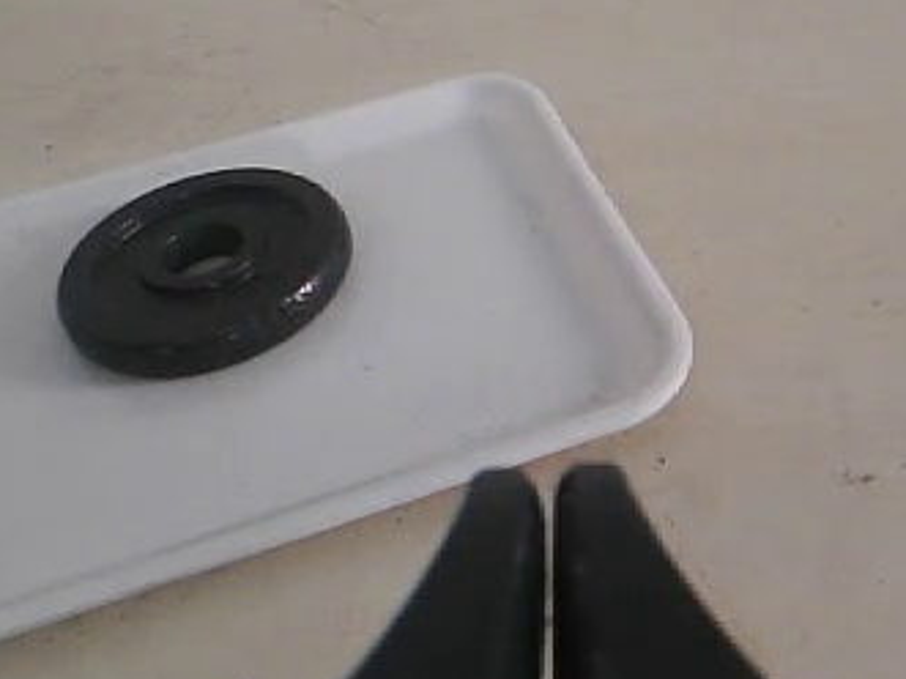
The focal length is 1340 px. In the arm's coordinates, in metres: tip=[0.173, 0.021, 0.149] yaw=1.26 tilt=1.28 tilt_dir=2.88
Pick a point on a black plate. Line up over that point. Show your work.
Black plate: at (203, 269)
Where the gripper would land: below the image
Gap right in the image ≈ -0.139 m
Gap up in the image ≈ 0.263 m
Image right, in the arm's axes = (cos(yaw), sin(yaw)) = (cos(1.26), sin(1.26)) = (0.306, 0.952)
Image up, in the arm's axes = (-sin(yaw), cos(yaw)) = (-0.952, 0.306)
Move = gap right · image right + gap up · image up = -0.139 · (0.306, 0.952) + 0.263 · (-0.952, 0.306) = (-0.293, -0.052) m
New position = tip + move = (0.173, 0.021) + (-0.293, -0.052) = (-0.120, -0.031) m
Distance to move = √((-0.293)² + (-0.052)²) = 0.298 m
Lined up to begin with (within 0.02 m)? 0.298 ≥ 0.02, so no
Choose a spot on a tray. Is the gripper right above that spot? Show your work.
Tray: at (507, 392)
Where the gripper would land: below the image
Gap right in the image ≈ -0.036 m
Gap up in the image ≈ 0.195 m
Image right, in the arm's axes = (cos(yaw), sin(yaw)) = (cos(1.26), sin(1.26)) = (0.306, 0.952)
Image up, in the arm's axes = (-sin(yaw), cos(yaw)) = (-0.952, 0.306)
Move = gap right · image right + gap up · image up = -0.036 · (0.306, 0.952) + 0.195 · (-0.952, 0.306) = (-0.197, 0.025) m
New position = tip + move = (0.173, 0.021) + (-0.197, 0.025) = (-0.024, 0.046) m
Distance to move = √((-0.197)² + 0.025²) = 0.199 m
Lined up (within 0.02 m)? 0.199 ≥ 0.02, so no
